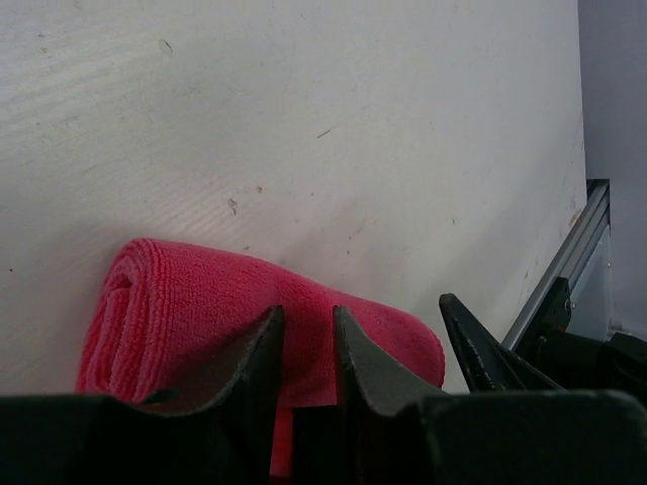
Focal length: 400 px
- Tell me the sideways distance I'd have to cover to line up with the part-rolled pink-red cloth towel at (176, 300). (Unit: meters) No need to be exact.
- Left: 0.04 metres
